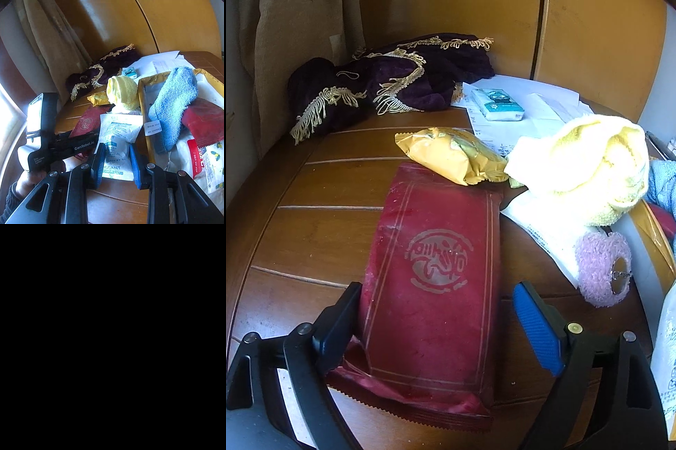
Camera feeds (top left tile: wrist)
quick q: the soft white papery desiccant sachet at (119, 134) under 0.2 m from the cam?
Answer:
Yes
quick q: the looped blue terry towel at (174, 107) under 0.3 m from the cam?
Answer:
Yes
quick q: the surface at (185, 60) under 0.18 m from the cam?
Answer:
No
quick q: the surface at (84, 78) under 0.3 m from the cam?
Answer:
No
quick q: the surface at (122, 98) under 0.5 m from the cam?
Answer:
Yes
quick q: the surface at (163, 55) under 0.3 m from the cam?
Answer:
No
